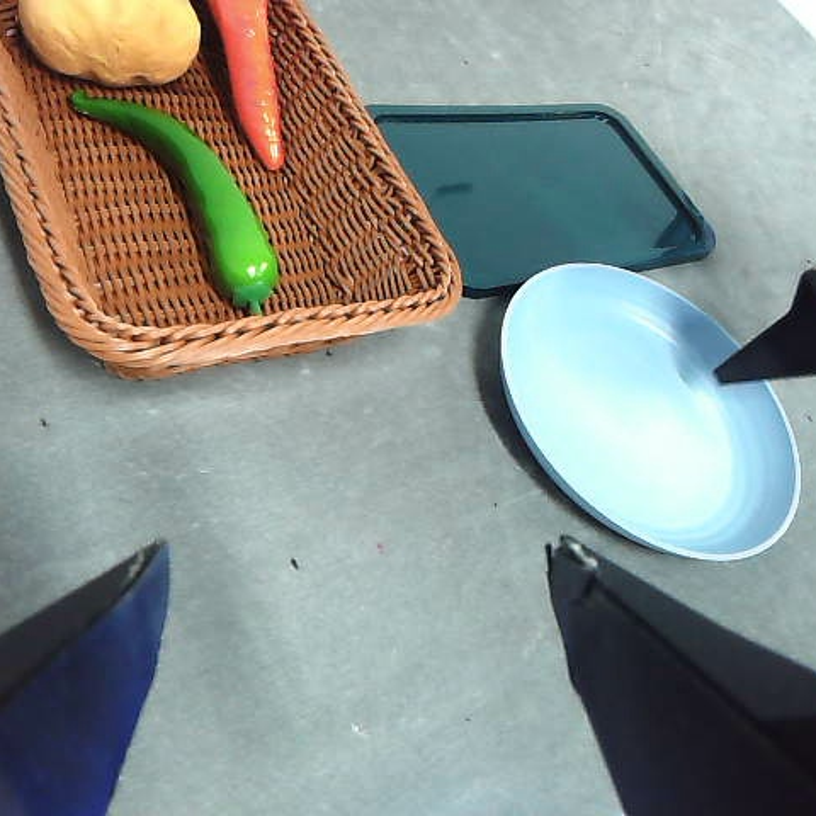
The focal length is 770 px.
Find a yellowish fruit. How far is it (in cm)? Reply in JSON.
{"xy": [109, 31], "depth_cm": 40.0}
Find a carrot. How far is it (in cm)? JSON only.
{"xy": [252, 77], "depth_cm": 43.8}
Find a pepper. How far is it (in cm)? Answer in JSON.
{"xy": [232, 225], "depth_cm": 37.7}
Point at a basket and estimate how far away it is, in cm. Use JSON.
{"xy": [46, 255], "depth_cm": 30.5}
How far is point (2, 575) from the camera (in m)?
0.296
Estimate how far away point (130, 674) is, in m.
0.111
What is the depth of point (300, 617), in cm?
32.9
